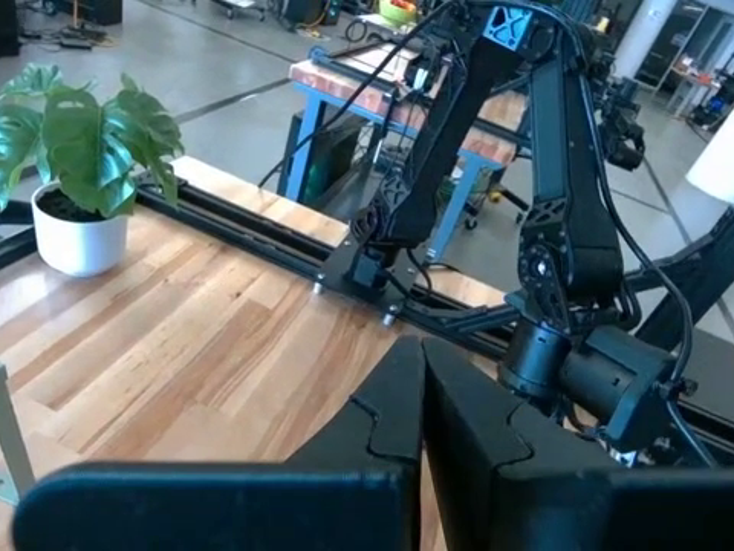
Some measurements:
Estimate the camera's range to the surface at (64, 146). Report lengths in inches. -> 17.4 in
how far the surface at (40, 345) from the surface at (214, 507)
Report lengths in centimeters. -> 55.9 cm
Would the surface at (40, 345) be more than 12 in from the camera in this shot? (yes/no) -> yes
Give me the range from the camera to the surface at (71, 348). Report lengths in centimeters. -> 50.0 cm
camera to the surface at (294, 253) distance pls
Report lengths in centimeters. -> 73.2 cm
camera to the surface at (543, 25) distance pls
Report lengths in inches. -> 16.3 in
